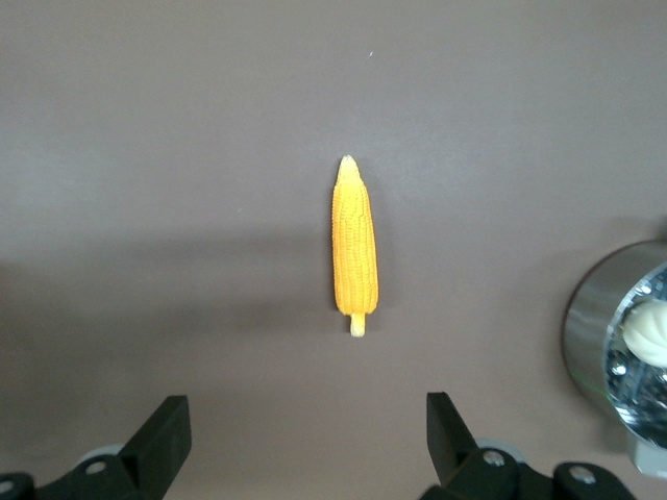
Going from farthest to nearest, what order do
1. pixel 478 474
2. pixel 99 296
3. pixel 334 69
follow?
pixel 99 296
pixel 334 69
pixel 478 474

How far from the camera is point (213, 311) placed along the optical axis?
1.618ft

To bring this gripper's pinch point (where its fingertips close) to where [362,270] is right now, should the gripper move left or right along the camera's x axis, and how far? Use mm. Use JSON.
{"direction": "right", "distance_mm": 39}

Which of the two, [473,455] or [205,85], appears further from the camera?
[205,85]

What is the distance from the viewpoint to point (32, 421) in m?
0.511

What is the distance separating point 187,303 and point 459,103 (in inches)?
15.76

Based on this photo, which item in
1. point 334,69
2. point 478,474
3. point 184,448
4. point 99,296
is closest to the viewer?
point 478,474

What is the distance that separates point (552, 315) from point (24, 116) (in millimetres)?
671

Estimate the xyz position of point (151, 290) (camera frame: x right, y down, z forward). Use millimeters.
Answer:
(-225, 47, 489)

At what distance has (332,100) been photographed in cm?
46.1

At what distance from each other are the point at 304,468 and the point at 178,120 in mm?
460

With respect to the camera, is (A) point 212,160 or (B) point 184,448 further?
(A) point 212,160

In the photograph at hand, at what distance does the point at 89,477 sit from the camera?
99 mm

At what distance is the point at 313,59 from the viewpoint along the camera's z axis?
0.454m

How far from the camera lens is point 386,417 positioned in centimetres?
51.3

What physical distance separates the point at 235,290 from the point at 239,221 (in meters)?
0.084

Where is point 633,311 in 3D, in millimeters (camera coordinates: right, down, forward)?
(365, 74, 491)

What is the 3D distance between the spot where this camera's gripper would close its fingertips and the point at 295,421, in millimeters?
385

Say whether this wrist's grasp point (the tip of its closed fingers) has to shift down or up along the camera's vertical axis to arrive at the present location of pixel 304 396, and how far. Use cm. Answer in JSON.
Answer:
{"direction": "down", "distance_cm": 12.3}

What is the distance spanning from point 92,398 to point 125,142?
32.3 cm

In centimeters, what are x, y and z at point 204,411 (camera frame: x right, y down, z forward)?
(-16.7, 20.4, 51.0)

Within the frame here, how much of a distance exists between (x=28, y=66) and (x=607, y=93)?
0.662 metres

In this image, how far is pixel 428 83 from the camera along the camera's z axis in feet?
1.503

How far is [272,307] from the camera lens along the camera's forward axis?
0.493m

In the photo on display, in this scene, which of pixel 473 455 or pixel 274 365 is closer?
pixel 473 455

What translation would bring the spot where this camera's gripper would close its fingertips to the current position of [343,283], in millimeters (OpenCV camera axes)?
(19, -24, 286)

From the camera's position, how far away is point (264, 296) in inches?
19.34
